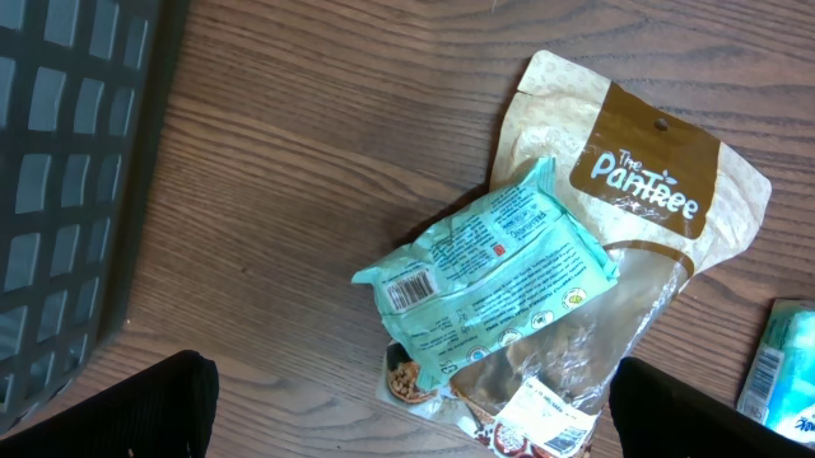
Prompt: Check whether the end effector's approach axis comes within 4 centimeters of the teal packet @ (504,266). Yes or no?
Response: No

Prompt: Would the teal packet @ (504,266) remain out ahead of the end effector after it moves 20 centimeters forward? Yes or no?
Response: No

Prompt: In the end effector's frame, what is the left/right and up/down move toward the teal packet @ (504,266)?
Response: Right by 5.0 centimeters, down by 3.9 centimeters

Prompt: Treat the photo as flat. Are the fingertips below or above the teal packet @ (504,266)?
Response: Below

